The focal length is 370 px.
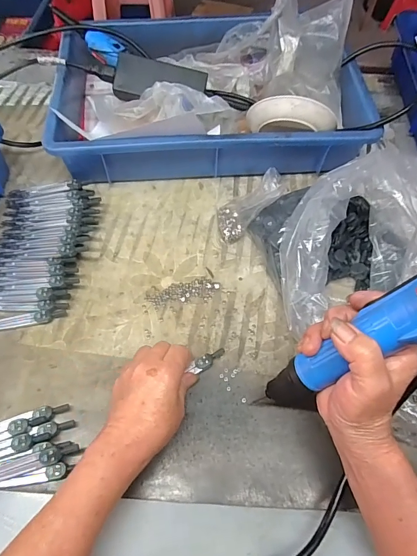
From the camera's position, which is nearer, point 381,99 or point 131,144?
point 131,144

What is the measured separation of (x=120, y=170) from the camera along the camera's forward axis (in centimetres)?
49.9

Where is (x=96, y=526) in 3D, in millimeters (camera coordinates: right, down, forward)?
(-82, 181, 263)

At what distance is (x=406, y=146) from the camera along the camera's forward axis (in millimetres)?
572

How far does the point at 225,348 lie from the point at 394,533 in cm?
21.2

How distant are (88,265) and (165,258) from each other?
96 millimetres

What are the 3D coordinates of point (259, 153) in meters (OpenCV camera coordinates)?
(0.070, -0.171, 0.513)

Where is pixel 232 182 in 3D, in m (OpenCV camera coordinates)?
(0.035, -0.137, 0.532)

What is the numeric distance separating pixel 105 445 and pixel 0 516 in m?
0.124

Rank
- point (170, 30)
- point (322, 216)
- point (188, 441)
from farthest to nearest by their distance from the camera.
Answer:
point (170, 30) > point (322, 216) > point (188, 441)

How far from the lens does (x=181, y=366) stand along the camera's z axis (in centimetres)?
33.7

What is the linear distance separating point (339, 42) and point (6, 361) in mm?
574

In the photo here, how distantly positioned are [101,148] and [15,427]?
0.325 m

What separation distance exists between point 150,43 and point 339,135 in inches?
13.47

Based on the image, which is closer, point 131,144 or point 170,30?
point 131,144

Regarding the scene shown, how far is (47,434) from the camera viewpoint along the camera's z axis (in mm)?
342

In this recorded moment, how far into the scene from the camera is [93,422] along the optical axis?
1.182 ft

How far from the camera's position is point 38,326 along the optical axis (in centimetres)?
41.0

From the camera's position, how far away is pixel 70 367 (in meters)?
0.391

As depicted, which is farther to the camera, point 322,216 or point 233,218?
point 233,218

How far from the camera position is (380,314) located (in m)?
0.260

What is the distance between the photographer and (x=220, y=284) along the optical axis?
0.447 metres

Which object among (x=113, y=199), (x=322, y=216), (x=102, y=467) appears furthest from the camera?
(x=113, y=199)
